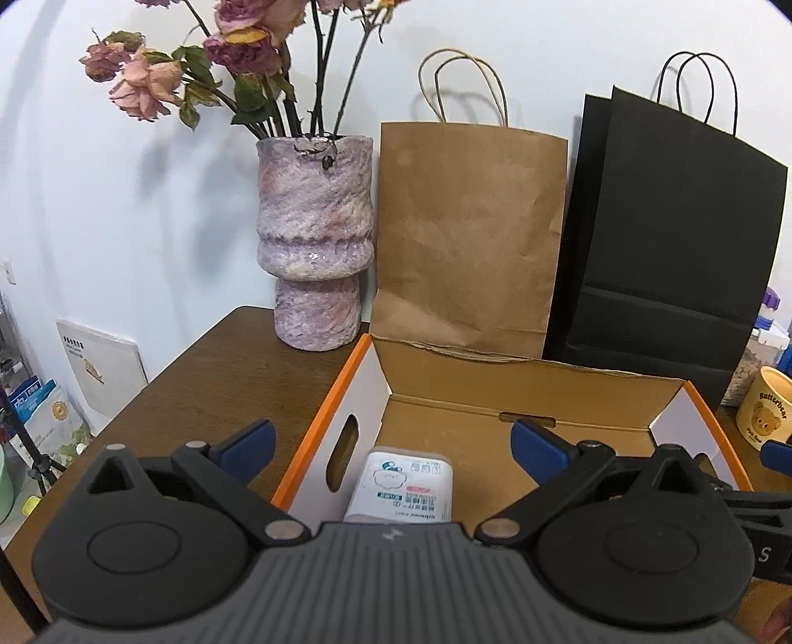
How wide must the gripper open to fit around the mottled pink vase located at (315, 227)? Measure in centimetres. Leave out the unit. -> 12.6
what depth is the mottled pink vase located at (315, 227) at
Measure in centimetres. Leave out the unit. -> 34.5
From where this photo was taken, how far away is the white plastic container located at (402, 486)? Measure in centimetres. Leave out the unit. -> 21.9
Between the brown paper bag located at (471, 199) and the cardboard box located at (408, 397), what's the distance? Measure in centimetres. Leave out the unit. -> 21.2
